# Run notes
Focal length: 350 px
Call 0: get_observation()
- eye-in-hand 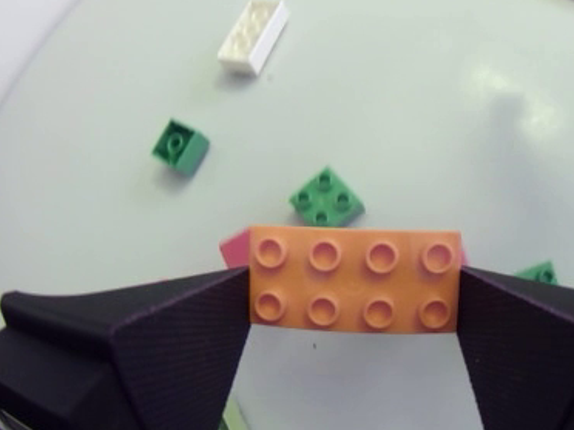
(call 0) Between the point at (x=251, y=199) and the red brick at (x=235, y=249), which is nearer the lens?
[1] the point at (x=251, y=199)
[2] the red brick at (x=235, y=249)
[2] the red brick at (x=235, y=249)

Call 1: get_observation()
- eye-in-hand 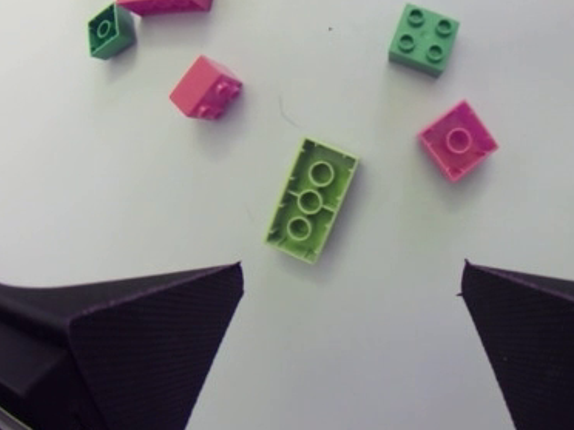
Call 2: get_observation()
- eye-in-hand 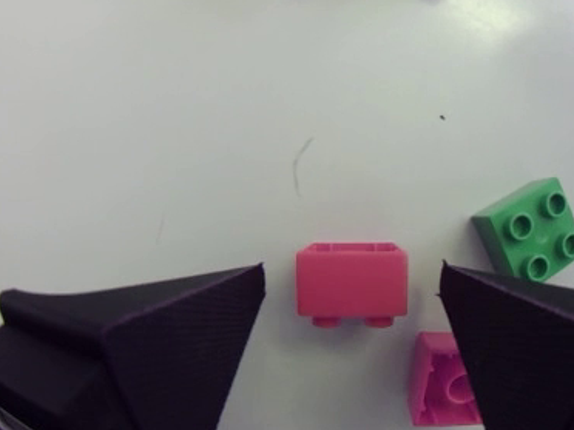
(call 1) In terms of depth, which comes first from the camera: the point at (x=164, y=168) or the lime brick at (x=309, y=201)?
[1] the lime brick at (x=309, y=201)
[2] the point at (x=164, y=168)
[1] the lime brick at (x=309, y=201)

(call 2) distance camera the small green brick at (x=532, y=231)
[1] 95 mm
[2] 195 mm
[1] 95 mm

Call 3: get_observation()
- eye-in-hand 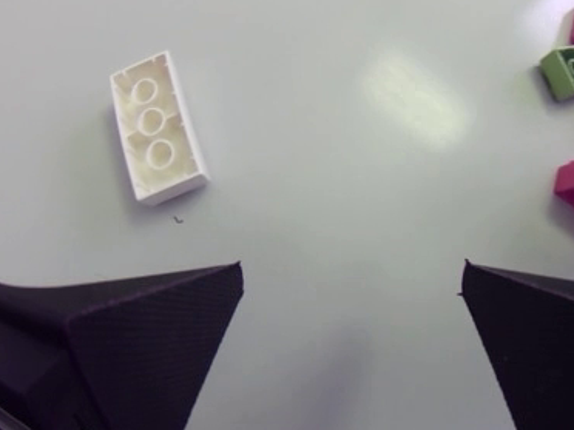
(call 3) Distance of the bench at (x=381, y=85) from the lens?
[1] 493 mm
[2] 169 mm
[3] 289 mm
[2] 169 mm

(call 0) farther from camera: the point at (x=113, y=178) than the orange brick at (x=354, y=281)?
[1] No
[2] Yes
[2] Yes

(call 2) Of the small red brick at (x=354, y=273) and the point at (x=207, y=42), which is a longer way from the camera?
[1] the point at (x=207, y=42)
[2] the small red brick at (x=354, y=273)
[1] the point at (x=207, y=42)

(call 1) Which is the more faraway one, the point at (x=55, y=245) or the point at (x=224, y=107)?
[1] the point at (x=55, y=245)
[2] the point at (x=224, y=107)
[1] the point at (x=55, y=245)

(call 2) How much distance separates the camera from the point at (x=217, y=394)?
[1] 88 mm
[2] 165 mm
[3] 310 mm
[1] 88 mm

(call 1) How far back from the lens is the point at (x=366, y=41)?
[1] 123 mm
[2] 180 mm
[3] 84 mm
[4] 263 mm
[2] 180 mm

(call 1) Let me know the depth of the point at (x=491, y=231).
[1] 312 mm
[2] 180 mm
[2] 180 mm

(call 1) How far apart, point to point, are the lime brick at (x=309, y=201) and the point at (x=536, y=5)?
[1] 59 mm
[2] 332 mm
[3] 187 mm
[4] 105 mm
[3] 187 mm

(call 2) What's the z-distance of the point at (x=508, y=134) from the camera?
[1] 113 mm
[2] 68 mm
[1] 113 mm

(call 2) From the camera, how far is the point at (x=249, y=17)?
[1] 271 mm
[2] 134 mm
[2] 134 mm

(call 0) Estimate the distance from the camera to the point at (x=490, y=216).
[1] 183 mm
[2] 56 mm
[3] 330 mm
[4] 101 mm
[1] 183 mm

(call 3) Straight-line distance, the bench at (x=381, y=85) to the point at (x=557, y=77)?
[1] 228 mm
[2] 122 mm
[2] 122 mm

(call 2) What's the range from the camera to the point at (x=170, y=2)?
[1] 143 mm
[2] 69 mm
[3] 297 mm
[1] 143 mm

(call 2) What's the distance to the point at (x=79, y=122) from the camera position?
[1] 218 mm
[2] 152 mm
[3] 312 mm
[2] 152 mm

